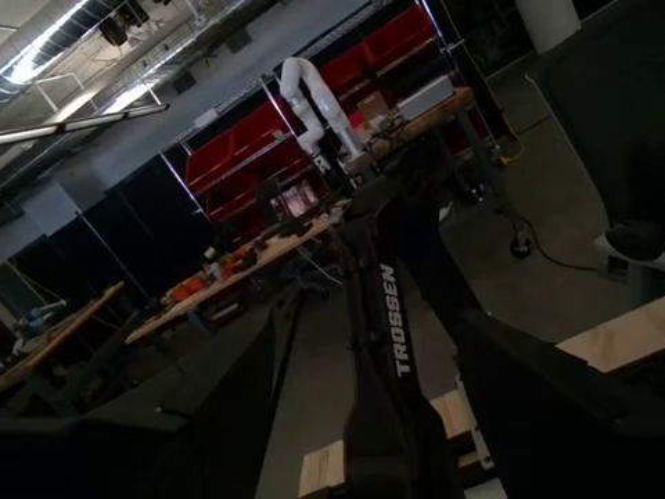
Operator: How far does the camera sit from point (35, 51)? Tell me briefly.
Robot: Estimated at 11.0 feet.
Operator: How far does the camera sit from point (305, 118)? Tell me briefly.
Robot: Estimated at 7.7 feet.
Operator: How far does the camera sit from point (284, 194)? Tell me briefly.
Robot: Estimated at 9.9 feet.
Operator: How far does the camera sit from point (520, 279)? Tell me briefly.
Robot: Estimated at 7.8 feet.
